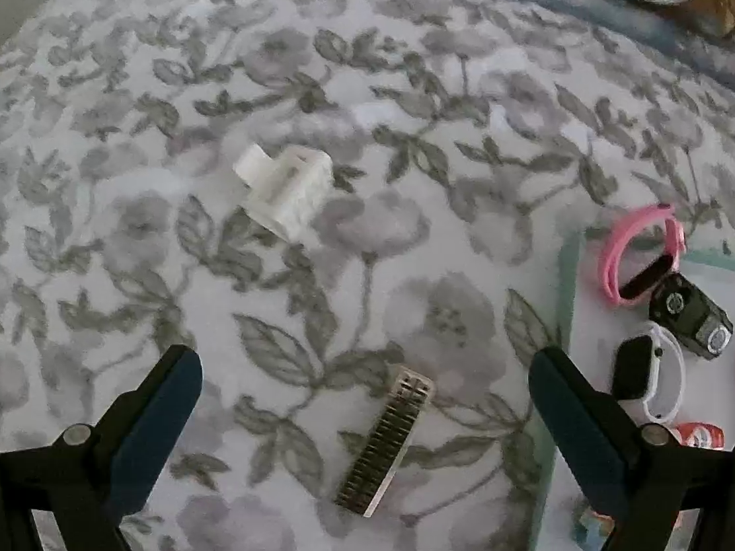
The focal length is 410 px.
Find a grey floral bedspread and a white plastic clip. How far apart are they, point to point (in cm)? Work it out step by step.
Grey floral bedspread: at (72, 232), depth ≈ 24.6 cm
White plastic clip: at (292, 185), depth ≈ 22.3 cm
Gap in the image plane ≈ 17.8 cm
Depth gap = 24.6 − 22.3 = 2.3 cm
Straight-line distance = √(gap in the image plane² + depth gap²) = √(17.8² + 2.3²) = 17.9 cm
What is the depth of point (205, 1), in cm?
35.9
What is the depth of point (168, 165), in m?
0.258
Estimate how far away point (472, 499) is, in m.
0.175
